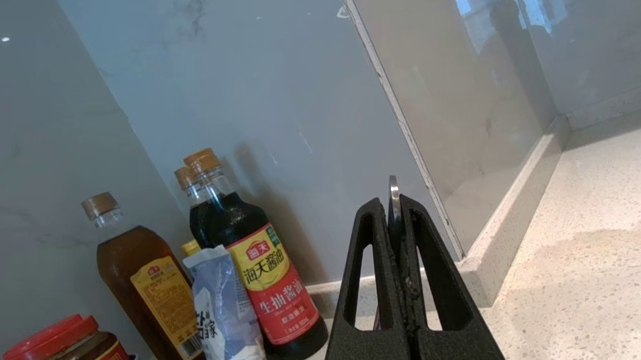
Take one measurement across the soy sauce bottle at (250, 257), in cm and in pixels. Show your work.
True size ≈ 25.2 cm
Edges: (185, 158), (313, 353)
Apparent size = √((313 − 185)² + (353 − 158)²) = 233 px
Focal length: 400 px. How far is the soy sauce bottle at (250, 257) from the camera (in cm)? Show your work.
Distance from the camera = focal length × true size / apparent size = 400 × 25.2 / 233 = 43.3 cm
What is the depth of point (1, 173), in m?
0.477
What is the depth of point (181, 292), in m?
0.505
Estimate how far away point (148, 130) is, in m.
0.579
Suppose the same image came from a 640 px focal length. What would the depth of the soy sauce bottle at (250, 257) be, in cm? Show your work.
Distance from the camera = focal length × true size / apparent size = 640 × 25.2 / 233 = 69.2 cm
